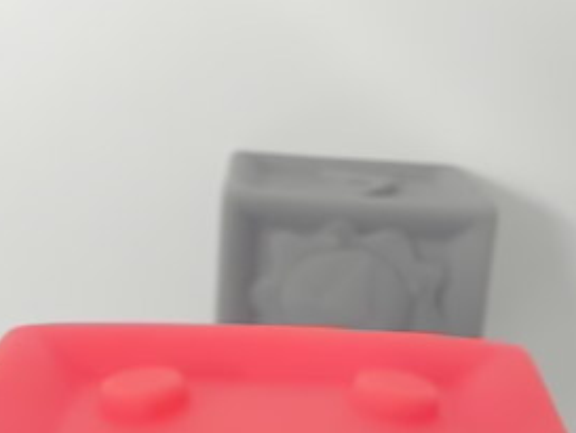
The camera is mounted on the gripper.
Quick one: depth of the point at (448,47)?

about 257 millimetres

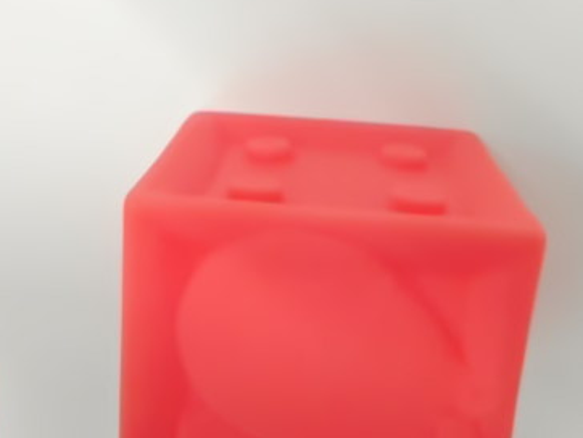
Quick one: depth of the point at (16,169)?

about 158 millimetres

